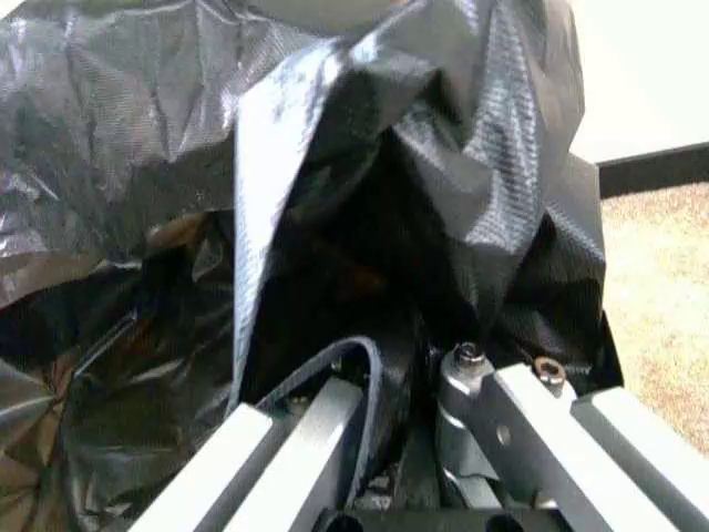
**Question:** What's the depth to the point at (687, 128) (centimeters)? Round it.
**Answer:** 53 centimeters

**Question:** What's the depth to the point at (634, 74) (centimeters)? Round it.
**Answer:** 50 centimeters

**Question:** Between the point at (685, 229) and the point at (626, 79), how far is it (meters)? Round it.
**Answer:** 0.19 meters

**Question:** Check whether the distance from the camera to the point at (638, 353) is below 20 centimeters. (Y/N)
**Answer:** N

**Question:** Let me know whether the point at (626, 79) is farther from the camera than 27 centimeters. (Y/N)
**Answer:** Y

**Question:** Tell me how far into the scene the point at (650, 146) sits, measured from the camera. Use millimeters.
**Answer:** 550 millimeters

